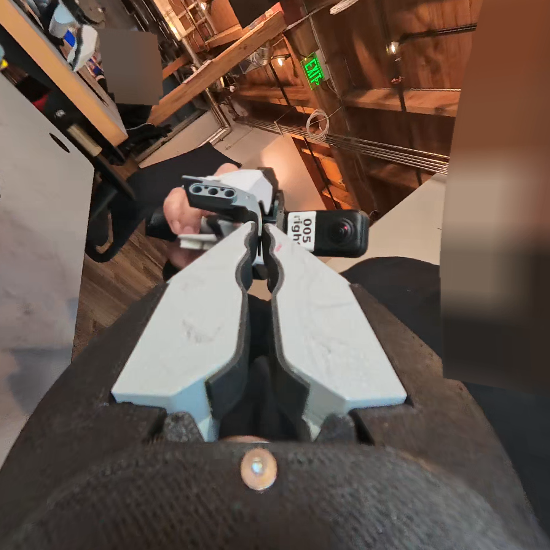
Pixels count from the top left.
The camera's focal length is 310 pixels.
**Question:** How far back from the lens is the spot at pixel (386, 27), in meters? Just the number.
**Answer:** 2.659

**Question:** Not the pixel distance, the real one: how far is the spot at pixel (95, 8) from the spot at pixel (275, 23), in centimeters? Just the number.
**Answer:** 381.3

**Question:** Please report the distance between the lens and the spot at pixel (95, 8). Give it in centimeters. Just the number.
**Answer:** 50.6

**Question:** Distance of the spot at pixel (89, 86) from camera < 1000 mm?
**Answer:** Yes.

